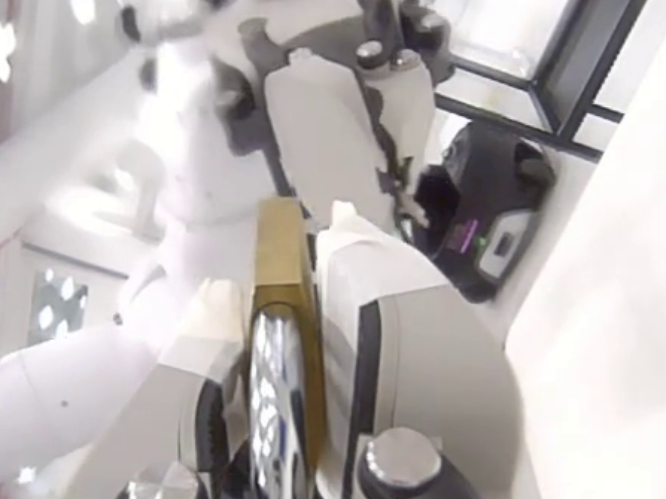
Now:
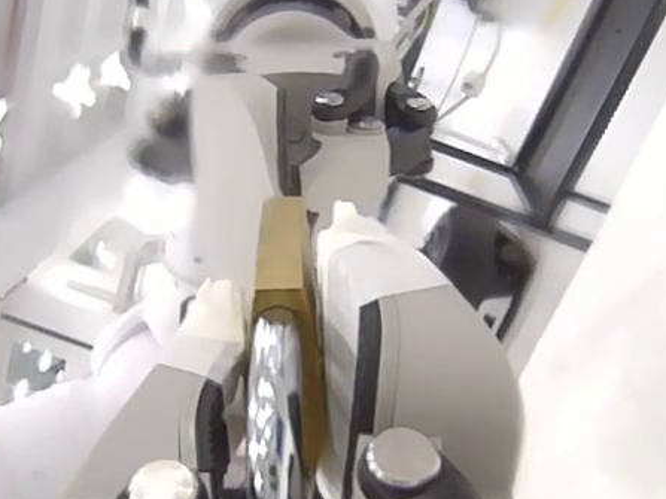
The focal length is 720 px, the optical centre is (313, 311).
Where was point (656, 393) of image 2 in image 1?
[654, 310]
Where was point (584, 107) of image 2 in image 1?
[605, 16]
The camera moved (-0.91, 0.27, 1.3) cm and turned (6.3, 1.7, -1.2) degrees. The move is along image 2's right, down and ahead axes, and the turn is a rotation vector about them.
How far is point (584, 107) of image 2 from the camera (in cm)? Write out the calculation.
Match in image 1: (605, 16)
Lens distortion: small
Without the rotation = (605, 16) rotated by (-6.3, -1.7, 1.2) degrees = (575, 113)
Disparity in x = 575 - 584 = -9 px, too small to triangulate
Depth ~ 130.3 cm
